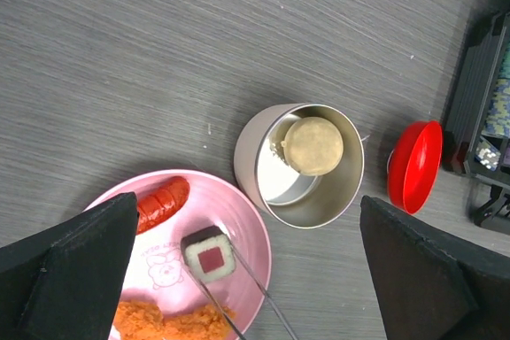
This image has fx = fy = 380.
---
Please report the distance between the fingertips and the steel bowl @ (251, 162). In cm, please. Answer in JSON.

{"value_cm": 18.6}

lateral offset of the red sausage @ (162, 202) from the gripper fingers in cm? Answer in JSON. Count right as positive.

{"right_cm": -7.7}

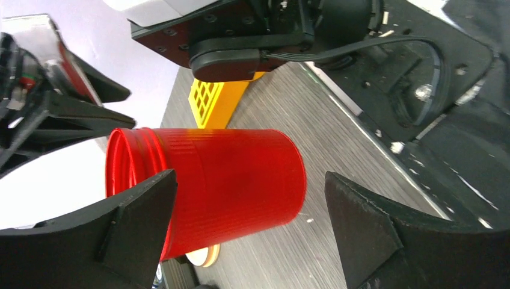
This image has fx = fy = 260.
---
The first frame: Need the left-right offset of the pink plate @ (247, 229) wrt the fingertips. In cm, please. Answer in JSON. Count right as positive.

{"right_cm": -0.4}

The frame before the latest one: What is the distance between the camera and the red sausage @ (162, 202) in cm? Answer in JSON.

{"value_cm": 33.3}

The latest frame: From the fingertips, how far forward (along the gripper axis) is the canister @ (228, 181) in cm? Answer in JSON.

{"value_cm": 2.3}

